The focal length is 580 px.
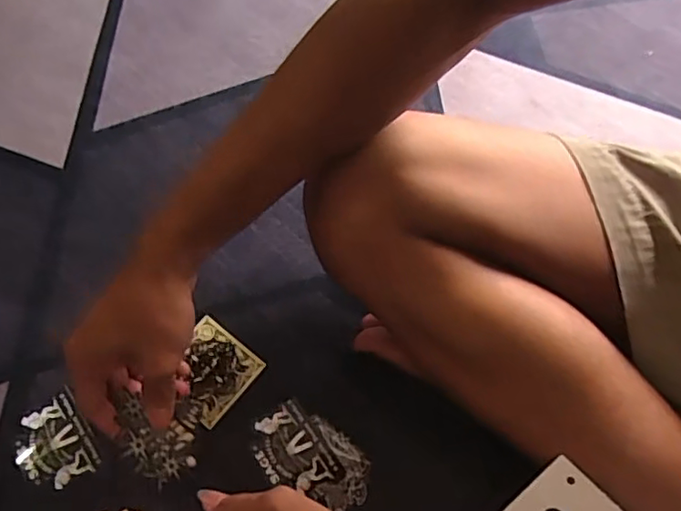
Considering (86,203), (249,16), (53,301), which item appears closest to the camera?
(53,301)

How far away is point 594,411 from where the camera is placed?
1.240 feet

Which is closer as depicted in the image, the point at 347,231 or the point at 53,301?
the point at 347,231

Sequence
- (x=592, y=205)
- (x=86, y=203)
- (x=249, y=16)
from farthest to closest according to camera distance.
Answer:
(x=249, y=16) → (x=86, y=203) → (x=592, y=205)

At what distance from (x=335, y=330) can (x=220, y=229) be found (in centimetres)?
16.7

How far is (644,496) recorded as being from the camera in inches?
14.66

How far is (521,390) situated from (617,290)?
0.093 meters

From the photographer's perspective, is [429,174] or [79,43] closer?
[429,174]

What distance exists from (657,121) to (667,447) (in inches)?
16.36

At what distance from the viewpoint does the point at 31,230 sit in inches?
19.96

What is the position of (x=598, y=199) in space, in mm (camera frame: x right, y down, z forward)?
(173, -38, 402)

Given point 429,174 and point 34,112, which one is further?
point 34,112

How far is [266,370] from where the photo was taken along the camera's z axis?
0.478 metres

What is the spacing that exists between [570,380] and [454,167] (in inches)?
6.02

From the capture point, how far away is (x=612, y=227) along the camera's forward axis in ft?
1.302

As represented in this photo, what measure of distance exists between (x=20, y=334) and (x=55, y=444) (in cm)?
9.7

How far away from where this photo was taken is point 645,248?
0.397 m

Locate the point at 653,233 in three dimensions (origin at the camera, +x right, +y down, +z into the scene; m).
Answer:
(0.206, -0.016, 0.399)

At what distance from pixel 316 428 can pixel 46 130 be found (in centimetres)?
38.3

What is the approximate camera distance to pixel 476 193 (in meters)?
0.387

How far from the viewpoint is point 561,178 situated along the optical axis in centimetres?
40.3

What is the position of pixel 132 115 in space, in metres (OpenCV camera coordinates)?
(-0.218, -0.147, 0.586)

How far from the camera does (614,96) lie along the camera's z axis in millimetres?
664
